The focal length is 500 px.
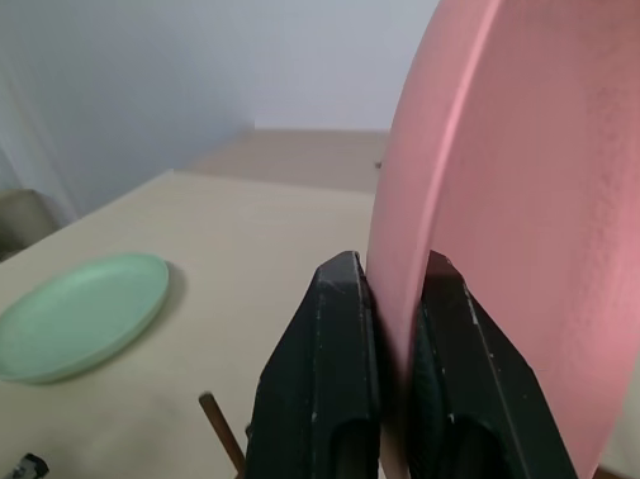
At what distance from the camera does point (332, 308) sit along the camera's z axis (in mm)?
68

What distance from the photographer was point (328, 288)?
0.234 ft

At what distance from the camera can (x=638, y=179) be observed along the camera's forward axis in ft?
0.615

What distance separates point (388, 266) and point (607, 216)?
0.157 metres

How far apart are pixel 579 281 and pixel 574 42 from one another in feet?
0.306

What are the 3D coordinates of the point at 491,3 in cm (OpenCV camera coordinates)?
(2.2, -3.0, 6.3)

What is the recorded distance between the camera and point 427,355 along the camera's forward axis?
0.064 metres

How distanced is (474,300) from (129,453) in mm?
357

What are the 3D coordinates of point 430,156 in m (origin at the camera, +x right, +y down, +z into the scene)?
(0.014, -0.011, 0.065)

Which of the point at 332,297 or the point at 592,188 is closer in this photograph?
the point at 332,297

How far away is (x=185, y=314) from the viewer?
50.1 centimetres

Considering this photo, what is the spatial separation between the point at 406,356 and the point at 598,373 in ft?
0.517

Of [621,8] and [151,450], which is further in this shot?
[151,450]

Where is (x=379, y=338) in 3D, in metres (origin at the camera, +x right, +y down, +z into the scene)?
(0.009, 0.014, 0.072)

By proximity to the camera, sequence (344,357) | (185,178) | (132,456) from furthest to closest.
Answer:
(185,178)
(132,456)
(344,357)

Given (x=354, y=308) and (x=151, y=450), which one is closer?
(x=354, y=308)

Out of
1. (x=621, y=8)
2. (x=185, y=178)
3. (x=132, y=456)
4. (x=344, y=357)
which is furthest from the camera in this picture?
(x=185, y=178)

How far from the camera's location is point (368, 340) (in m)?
0.064

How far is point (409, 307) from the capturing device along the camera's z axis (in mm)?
68

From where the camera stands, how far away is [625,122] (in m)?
0.177

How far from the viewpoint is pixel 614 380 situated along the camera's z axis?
188 mm

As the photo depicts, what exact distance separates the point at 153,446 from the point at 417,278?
1.145 ft

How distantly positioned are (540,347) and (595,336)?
0.092 ft
